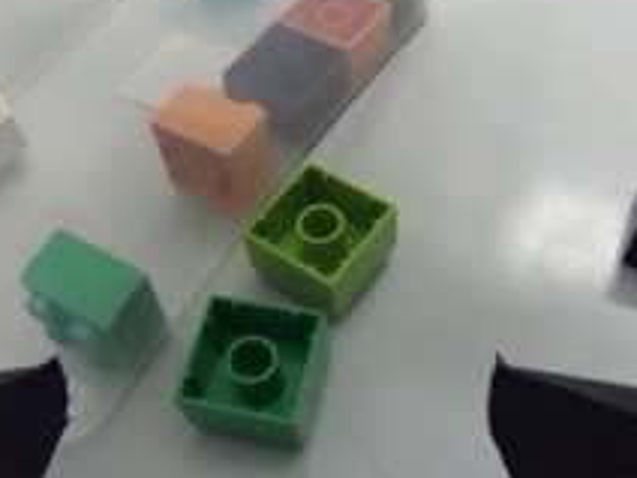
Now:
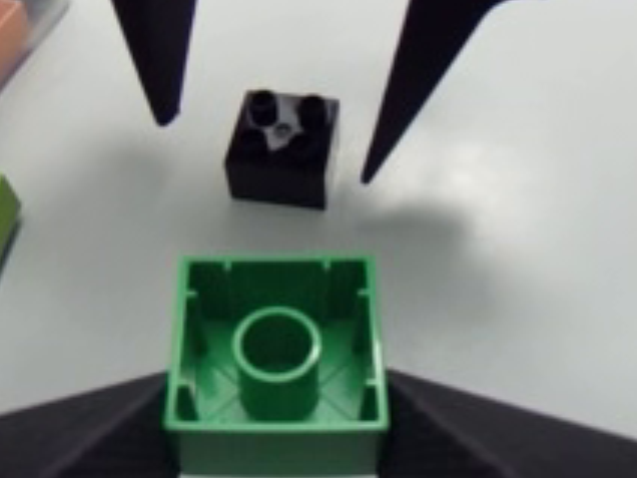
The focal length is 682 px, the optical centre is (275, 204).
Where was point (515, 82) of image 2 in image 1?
out of view
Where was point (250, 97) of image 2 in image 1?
out of view
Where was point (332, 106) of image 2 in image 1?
out of view
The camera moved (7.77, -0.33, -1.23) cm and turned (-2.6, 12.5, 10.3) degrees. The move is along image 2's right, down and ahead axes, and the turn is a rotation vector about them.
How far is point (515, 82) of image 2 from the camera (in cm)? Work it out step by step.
Same point in image 1: out of view, so can't triangulate
Estimated depth ≈ 24.4 cm
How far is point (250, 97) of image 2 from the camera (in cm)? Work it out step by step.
Same point in image 1: out of view, so can't triangulate
Estimated depth ≈ 21.8 cm
